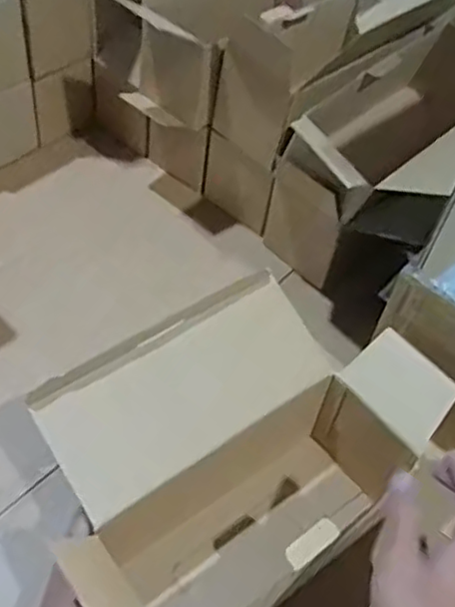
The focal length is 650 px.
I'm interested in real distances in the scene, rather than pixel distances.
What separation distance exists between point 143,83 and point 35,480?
1.418 ft

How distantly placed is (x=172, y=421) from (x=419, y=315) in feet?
0.720

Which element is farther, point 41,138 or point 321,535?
point 41,138

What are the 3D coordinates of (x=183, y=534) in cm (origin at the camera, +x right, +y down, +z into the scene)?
(-3.4, 17.7, 50.2)

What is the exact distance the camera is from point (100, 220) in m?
0.734

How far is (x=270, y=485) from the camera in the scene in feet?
1.771

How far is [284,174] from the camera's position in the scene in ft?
2.132

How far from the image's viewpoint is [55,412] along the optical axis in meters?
0.419

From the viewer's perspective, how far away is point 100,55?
0.783 meters

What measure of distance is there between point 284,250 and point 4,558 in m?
0.406

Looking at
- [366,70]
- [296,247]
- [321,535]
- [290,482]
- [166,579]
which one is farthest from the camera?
[296,247]

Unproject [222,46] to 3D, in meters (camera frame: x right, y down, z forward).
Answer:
(-0.005, -0.243, 0.616)

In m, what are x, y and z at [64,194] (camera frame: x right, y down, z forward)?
(-0.190, -0.127, 0.751)

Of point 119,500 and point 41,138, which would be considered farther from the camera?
point 41,138

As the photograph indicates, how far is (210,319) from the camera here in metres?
0.477

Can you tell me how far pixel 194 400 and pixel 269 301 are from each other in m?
0.100

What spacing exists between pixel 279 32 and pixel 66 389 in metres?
0.441

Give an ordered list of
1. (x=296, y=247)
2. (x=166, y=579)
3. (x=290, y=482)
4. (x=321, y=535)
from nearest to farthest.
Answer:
(x=321, y=535)
(x=166, y=579)
(x=290, y=482)
(x=296, y=247)

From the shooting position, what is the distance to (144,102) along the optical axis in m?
0.694

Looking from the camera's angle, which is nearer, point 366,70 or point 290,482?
point 290,482

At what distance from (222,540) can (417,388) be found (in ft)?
0.614

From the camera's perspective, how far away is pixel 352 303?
2.202 feet

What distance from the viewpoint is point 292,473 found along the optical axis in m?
0.549
